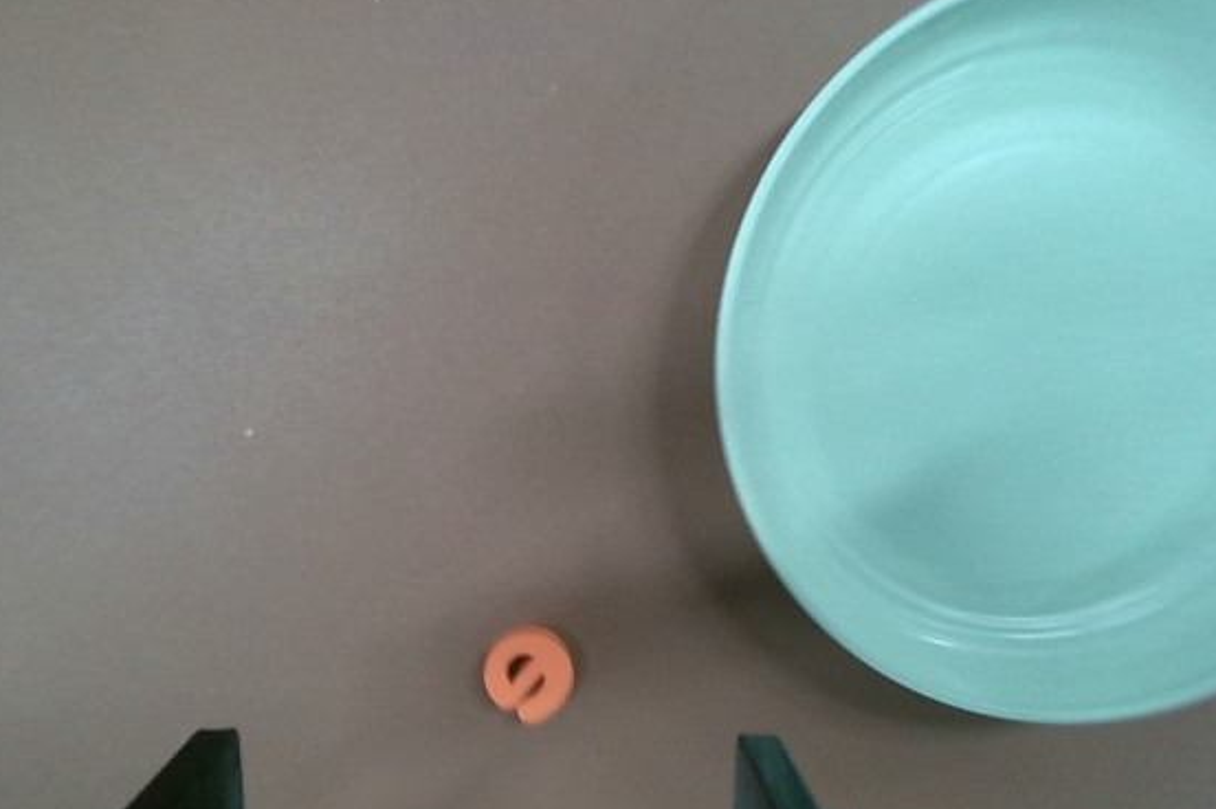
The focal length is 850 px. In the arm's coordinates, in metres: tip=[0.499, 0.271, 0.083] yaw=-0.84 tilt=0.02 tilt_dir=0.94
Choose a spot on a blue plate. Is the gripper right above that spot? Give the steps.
Blue plate: at (984, 319)
Spot straight below the gripper: (515, 615)
Offset right in the image ≈ 0.135 m
Offset up in the image ≈ 0.086 m
Image right, in the arm's axes = (cos(yaw), sin(yaw)) = (cos(-0.84), sin(-0.84)) = (0.667, -0.745)
Image up, in the arm's axes = (-sin(yaw), cos(yaw)) = (0.745, 0.667)
Move = offset right · image right + offset up · image up = 0.135 · (0.667, -0.745) + 0.086 · (0.745, 0.667) = (0.154, -0.043) m
Target = tip + move = (0.499, 0.271) + (0.154, -0.043) = (0.653, 0.228) m
Length of the move = √(0.154² + (-0.043)²) = 0.160 m
Lined up (within 0.02 m)? 0.160 ≥ 0.02, so no
